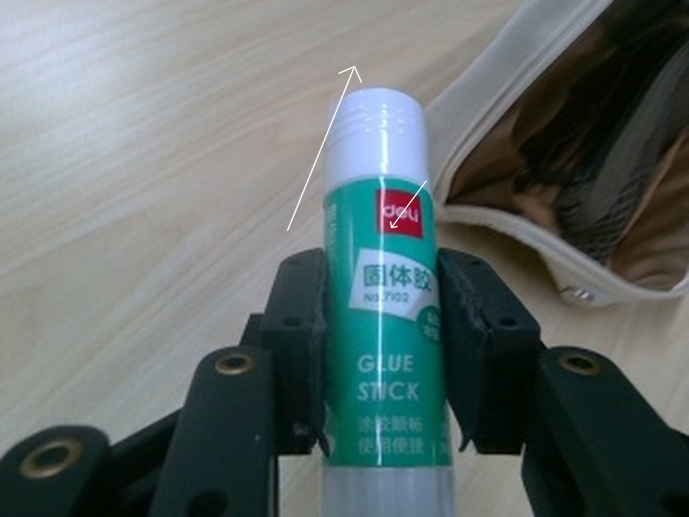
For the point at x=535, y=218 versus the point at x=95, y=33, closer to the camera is the point at x=535, y=218.
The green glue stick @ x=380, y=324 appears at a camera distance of 9 centimetres.
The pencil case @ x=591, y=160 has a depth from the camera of 17 centimetres.
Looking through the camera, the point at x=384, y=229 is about 10 centimetres away.
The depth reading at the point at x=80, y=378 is 15 centimetres.
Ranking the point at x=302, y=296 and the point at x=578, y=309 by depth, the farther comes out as the point at x=578, y=309.
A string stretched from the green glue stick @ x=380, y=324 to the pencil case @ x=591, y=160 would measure 12 centimetres.
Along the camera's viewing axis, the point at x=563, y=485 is 7 centimetres out.
